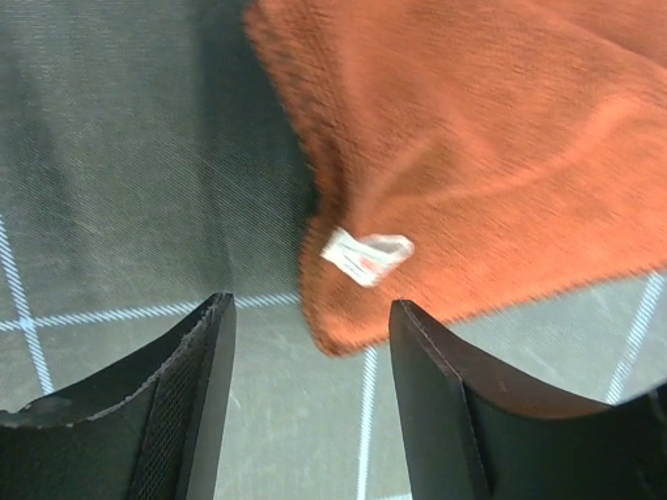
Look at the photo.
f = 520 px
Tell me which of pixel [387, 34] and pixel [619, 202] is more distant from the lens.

pixel [619, 202]

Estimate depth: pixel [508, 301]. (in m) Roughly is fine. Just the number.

0.18

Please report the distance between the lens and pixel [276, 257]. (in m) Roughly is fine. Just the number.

0.15

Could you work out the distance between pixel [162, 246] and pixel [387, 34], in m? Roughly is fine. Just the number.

0.08

